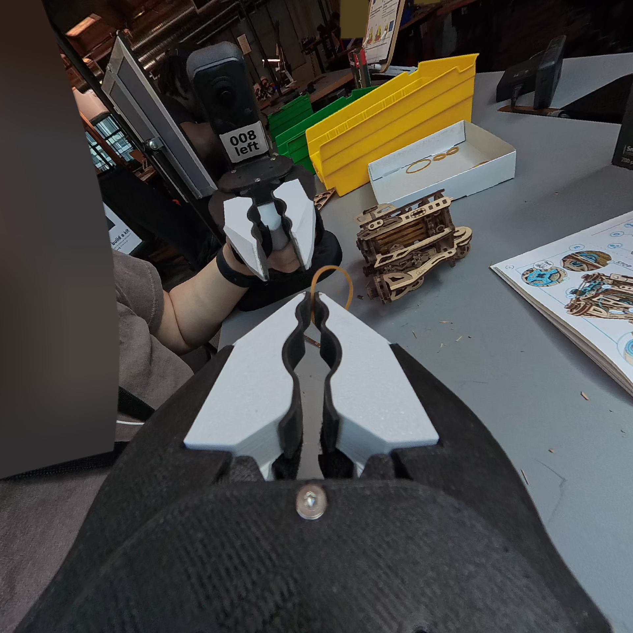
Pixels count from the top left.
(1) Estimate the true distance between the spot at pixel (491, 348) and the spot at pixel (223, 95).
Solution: About 29.3 cm apart.
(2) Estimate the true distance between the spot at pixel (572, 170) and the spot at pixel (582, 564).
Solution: About 37.8 cm apart.
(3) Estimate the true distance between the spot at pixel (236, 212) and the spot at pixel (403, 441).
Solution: About 20.4 cm apart.
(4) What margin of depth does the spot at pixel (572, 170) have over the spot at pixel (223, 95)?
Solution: About 9.8 cm.
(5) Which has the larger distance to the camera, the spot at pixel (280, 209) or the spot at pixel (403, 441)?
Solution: My answer is the spot at pixel (280, 209).
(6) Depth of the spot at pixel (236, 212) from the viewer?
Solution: Around 21.2 cm.
